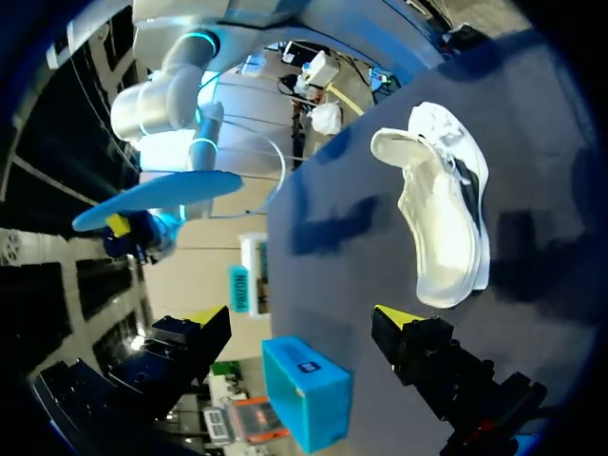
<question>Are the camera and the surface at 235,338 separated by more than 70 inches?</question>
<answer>yes</answer>
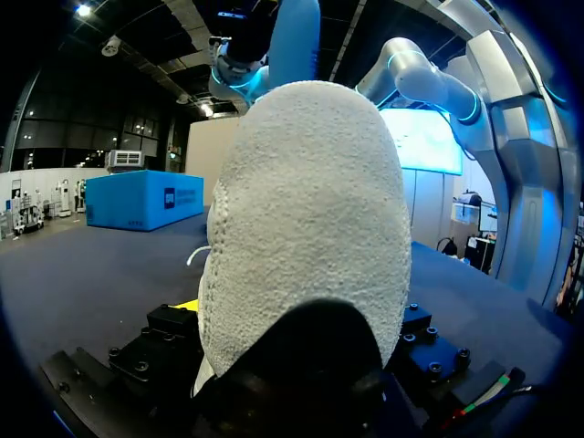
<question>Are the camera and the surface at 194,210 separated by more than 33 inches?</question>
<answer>no</answer>
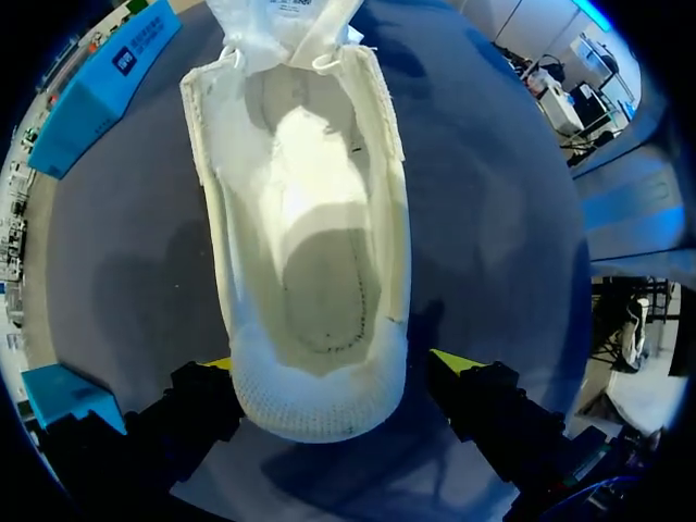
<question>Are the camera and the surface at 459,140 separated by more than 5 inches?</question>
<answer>yes</answer>
